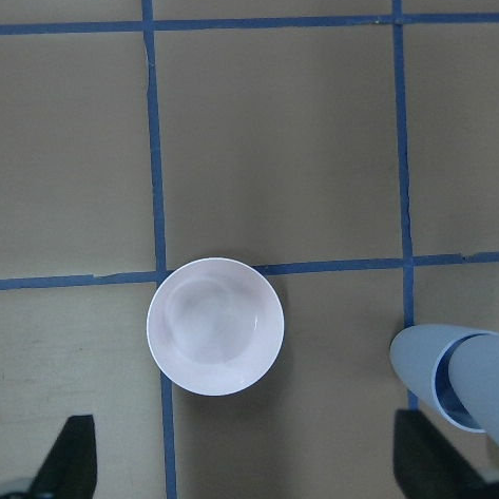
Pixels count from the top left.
depth to the cups near [464, 378]: 14.1 inches
left/right shift for the cups near [464, 378]: right by 7.0 inches
